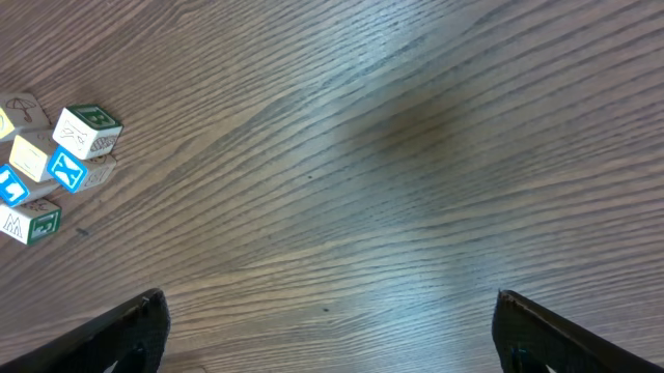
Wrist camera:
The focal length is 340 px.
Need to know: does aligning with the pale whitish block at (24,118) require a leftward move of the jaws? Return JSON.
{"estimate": true}
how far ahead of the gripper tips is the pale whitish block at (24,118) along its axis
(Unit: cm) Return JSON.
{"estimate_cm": 19.7}
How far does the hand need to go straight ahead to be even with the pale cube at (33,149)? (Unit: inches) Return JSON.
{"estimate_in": 7.1}
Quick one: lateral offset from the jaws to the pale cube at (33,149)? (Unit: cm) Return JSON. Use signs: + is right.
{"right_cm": -23.8}
